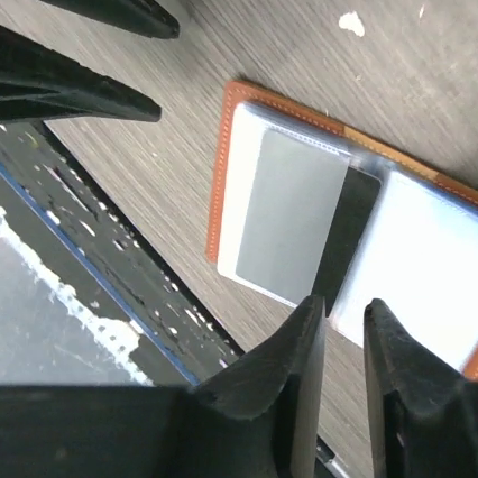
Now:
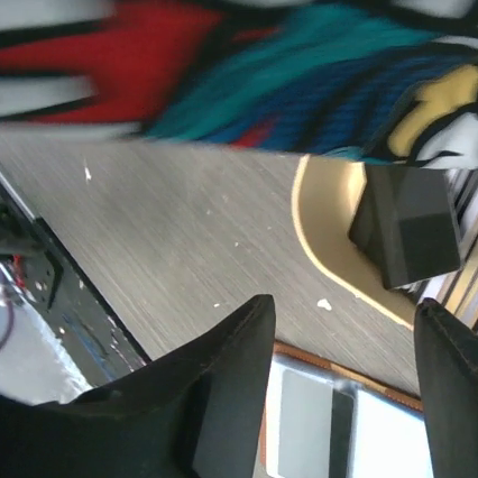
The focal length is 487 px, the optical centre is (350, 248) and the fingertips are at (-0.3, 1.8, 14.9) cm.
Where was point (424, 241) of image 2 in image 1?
out of view
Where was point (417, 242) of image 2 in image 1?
out of view
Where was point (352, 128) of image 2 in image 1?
out of view
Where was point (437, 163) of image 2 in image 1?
out of view
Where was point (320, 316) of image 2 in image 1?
[340, 46]
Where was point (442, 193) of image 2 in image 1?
out of view
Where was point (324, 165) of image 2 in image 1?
out of view
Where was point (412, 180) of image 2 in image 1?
out of view
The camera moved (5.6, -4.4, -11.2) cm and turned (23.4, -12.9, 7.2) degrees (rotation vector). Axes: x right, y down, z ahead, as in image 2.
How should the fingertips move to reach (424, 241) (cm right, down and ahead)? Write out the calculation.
Match in image 1: out of view, so can't triangulate
Estimated depth ≈ 22.7 cm
Right of the camera = (x - centre x) * depth / focal length = (424 - 350) * 22.7 / 487 = 3.4 cm
Down from the camera = (y - centre y) * depth / focal length = (241 - 248) * 22.7 / 487 = -0.3 cm
Offset = (right, down, depth) - fingertips = (3.4, -0.3, 22.7) - (-0.3, 1.8, 14.9) = (3.7, -2.1, 7.8) cm
Between the fingers? no
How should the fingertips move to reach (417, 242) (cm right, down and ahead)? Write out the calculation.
Match in image 1: out of view, so can't triangulate
Estimated depth ≈ 23.0 cm
Right of the camera = (x - centre x) * depth / focal length = (417 - 350) * 23.0 / 487 = 3.2 cm
Down from the camera = (y - centre y) * depth / focal length = (242 - 248) * 23.0 / 487 = -0.3 cm
Offset = (right, down, depth) - fingertips = (3.2, -0.3, 23.0) - (-0.3, 1.8, 14.9) = (3.5, -2.1, 8.1) cm
Between the fingers? no
